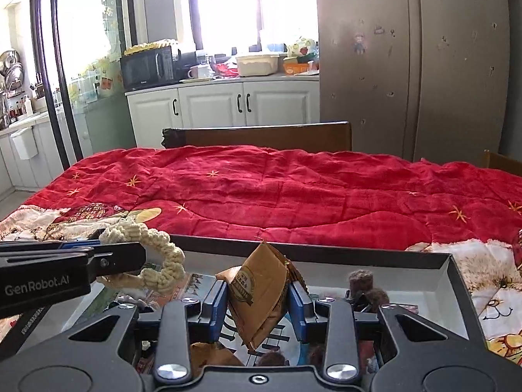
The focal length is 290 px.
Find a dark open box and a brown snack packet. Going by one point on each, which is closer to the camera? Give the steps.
Dark open box: at (450, 272), depth ≈ 18.5 cm
Brown snack packet: at (260, 295), depth ≈ 13.0 cm
Comparison: 13.0 < 18.5
Closer: brown snack packet
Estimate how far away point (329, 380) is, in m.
0.054
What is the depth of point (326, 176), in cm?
39.4
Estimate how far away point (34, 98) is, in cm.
251.3
